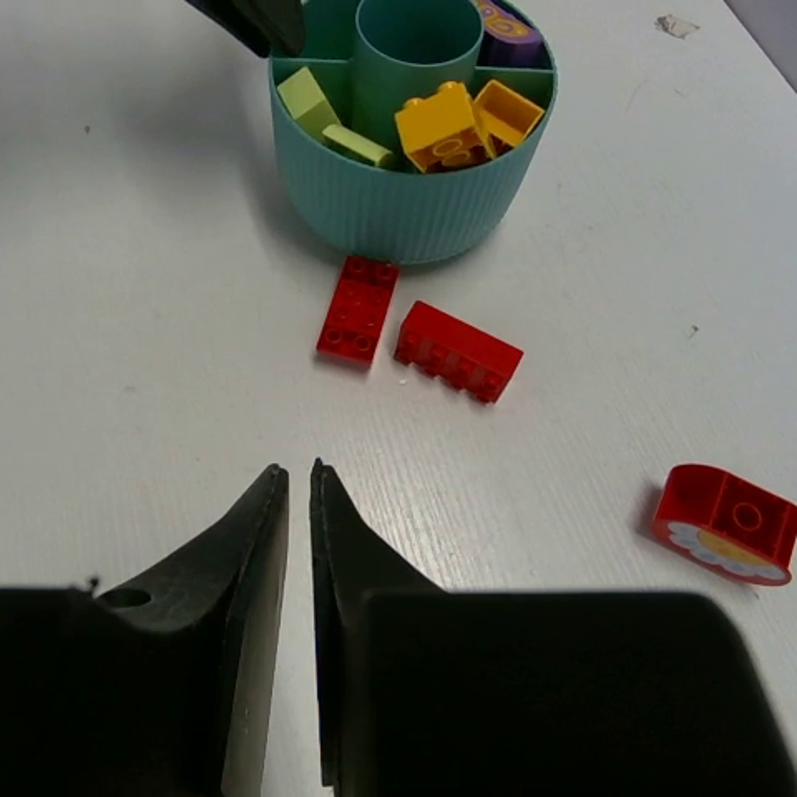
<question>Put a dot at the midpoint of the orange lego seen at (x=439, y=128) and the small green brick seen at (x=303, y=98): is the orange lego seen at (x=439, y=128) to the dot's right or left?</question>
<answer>right</answer>
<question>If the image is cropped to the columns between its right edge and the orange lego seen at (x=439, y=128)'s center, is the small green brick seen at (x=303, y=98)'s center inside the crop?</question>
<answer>no</answer>
